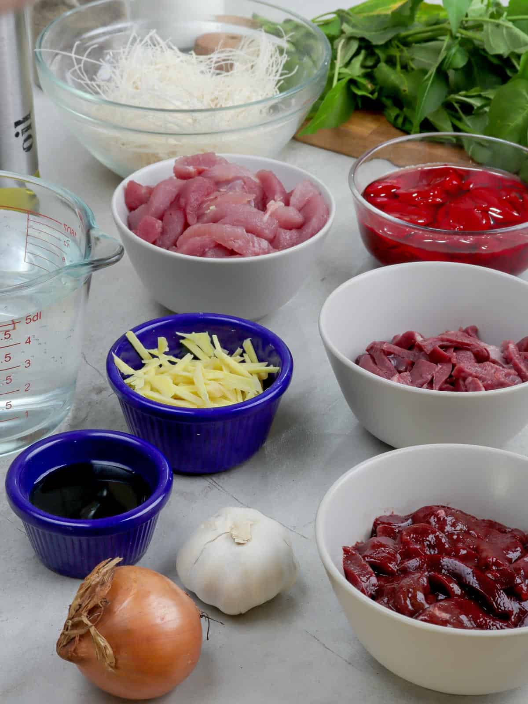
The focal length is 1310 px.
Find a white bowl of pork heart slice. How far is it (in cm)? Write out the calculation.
Pixel: (221, 232)
Edge pixels: (118, 227), (327, 234)
Size in pixels = √((327 − 118)² + (234 − 227)²) = 209 px
Physical size ≈ 12.1 cm
Distance = focal length × physical size / size in pixels = 1310 × 12.1 / 209 = 75.8 cm
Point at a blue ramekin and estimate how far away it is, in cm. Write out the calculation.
Pixel: (202, 425)
Edge pixels: (112, 387), (280, 401)
Size in pixels = √((280 − 112)² + (401 − 387)²) = 169 px
Physical size ≈ 8.6 cm
Distance = focal length × physical size / size in pixels = 1310 × 8.6 / 169 = 66.7 cm
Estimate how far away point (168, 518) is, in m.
0.658
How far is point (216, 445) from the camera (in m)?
0.665
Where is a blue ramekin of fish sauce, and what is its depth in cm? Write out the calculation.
Pixel: (96, 533)
Edge pixels: (20, 517), (172, 479)
Size in pixels = √((172 − 20)² + (517 − 479)²) = 157 px
Physical size ≈ 7.3 cm
Distance = focal length × physical size / size in pixels = 1310 × 7.3 / 157 = 60.9 cm
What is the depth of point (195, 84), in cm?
91.5
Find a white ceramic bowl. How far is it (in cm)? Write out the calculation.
Pixel: (221, 274)
Edge pixels: (129, 255), (315, 258)
Size in pixels = √((315 − 129)² + (258 − 255)²) = 186 px
Physical size ≈ 10.7 cm
Distance = focal length × physical size / size in pixels = 1310 × 10.7 / 186 = 75.4 cm
